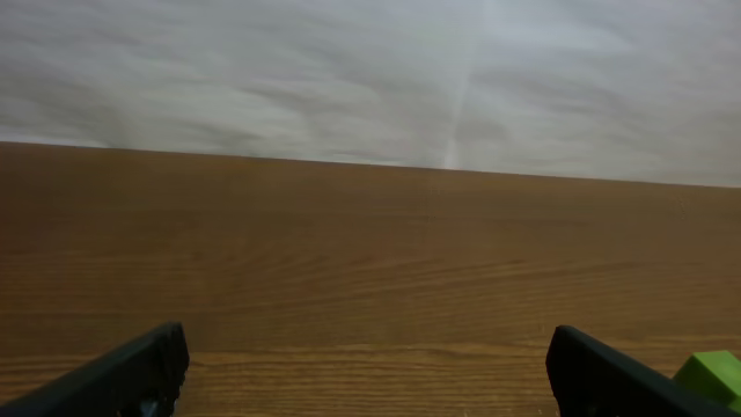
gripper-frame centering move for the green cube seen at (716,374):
19 centimeters to the right; 10 centimeters down
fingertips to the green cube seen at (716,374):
23 centimeters
